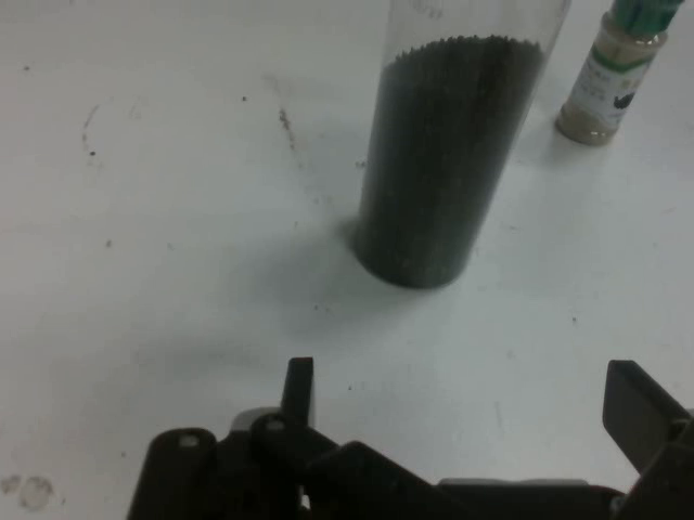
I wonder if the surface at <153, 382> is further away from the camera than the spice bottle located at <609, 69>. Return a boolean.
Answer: False
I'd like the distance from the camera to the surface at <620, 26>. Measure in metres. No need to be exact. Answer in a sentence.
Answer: In camera coordinates, the surface at <620, 26> has a depth of 0.38 metres.
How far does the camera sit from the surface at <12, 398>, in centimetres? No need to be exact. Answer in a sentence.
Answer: Measured from the camera, the surface at <12, 398> is 28 centimetres away.
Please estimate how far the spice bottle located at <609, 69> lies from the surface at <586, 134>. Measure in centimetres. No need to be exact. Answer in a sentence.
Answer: The distance separating the spice bottle located at <609, 69> and the surface at <586, 134> is roughly 5 centimetres.
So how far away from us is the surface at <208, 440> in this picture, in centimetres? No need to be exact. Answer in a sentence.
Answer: The surface at <208, 440> has a depth from the camera of 12 centimetres.
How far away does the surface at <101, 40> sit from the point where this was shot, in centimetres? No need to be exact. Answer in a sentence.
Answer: From where the picture was taken, the surface at <101, 40> is about 45 centimetres away.
